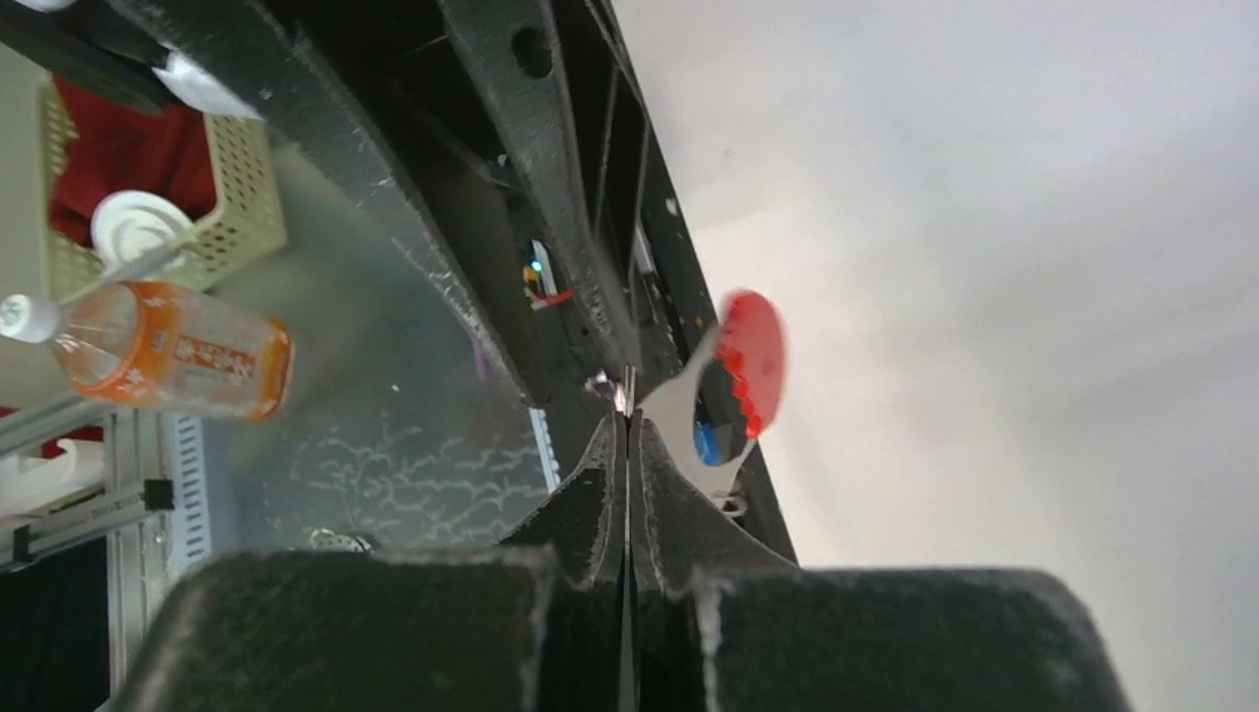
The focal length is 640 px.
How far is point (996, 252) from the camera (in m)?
0.45
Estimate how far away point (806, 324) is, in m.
0.47
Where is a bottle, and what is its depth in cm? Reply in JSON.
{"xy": [159, 349], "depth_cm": 46.4}
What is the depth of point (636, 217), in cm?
18.3
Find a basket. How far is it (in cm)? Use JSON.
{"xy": [238, 233], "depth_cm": 58.3}
